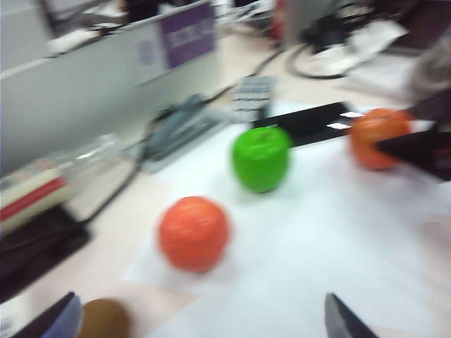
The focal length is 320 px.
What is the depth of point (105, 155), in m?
0.476
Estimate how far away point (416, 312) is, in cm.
28.3
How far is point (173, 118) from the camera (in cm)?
49.6
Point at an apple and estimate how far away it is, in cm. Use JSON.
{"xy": [261, 158], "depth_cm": 36.8}
